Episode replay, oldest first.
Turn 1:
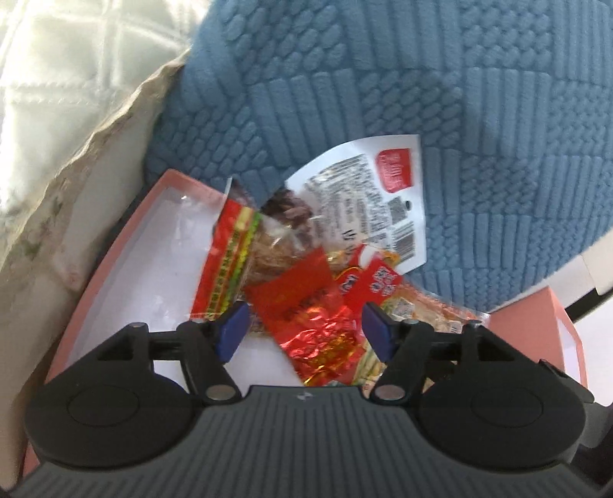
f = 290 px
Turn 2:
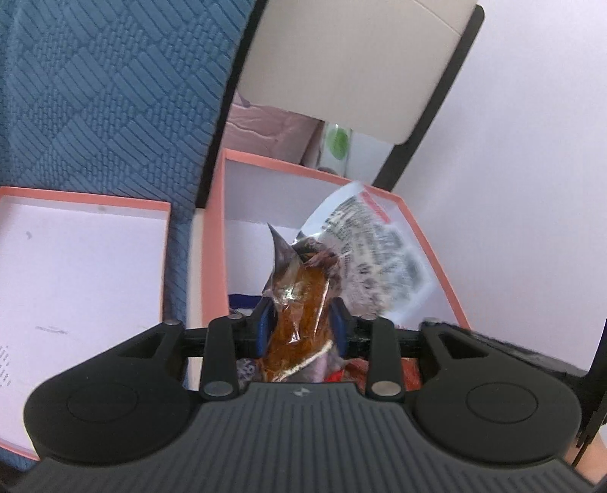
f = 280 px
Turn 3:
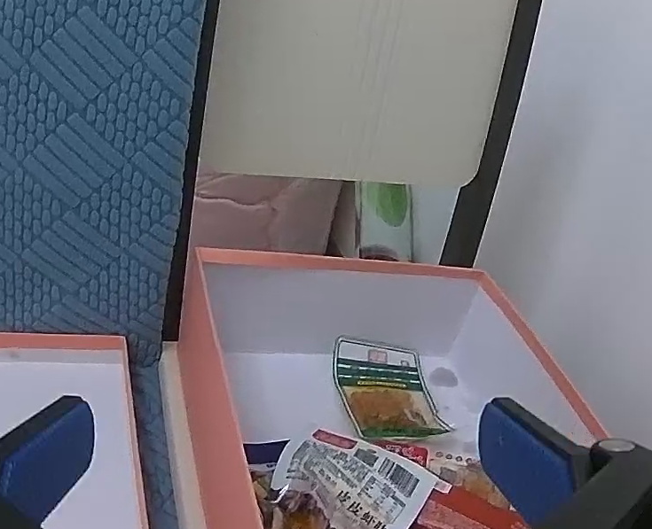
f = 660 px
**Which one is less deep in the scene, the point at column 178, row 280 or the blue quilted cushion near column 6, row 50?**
The blue quilted cushion near column 6, row 50.

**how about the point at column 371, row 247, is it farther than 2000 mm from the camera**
No.

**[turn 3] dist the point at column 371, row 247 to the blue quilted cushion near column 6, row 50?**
813 mm.

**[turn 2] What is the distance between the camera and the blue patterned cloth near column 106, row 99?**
233 mm.

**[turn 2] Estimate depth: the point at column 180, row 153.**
307 mm.

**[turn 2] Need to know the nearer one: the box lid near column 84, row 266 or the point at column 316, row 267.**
The point at column 316, row 267.

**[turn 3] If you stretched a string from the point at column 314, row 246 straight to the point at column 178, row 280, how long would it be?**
719 mm.

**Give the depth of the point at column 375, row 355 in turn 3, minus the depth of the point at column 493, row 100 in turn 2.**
221 mm.

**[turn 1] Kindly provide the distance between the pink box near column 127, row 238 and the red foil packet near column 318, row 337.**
138 mm.

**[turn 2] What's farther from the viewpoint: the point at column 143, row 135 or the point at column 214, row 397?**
The point at column 143, row 135.

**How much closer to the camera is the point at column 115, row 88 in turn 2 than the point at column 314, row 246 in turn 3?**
1074 mm.

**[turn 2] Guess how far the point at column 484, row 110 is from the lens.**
464 mm.

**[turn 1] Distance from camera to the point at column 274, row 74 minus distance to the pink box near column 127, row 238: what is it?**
-25 mm.

